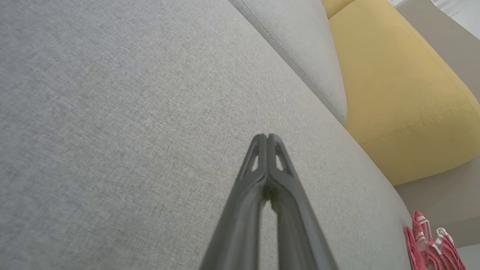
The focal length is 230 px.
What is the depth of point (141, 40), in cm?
19.6
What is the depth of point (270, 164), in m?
0.084
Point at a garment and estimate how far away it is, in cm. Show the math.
Pixel: (428, 249)
Opposite edges: (409, 252), (453, 243)
Size in the image = √((453 − 409)² + (252 − 243)²) = 45 px
True size ≈ 8.4 cm
Depth = focal length × true size / size in the image = 230 × 8.4 / 45 = 42.9 cm
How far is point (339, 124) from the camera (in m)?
0.519
